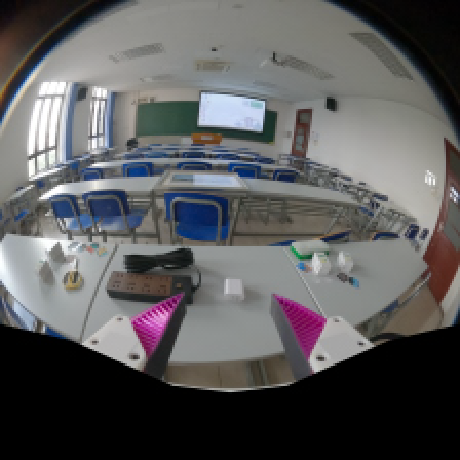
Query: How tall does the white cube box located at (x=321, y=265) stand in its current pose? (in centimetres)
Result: 4.9 cm
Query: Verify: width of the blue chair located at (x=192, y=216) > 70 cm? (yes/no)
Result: no
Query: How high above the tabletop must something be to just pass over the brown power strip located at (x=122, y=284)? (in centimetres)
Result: 3.4 cm
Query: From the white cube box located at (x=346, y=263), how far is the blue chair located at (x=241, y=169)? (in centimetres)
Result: 170.2 cm
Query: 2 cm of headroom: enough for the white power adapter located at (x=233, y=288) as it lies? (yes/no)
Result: no
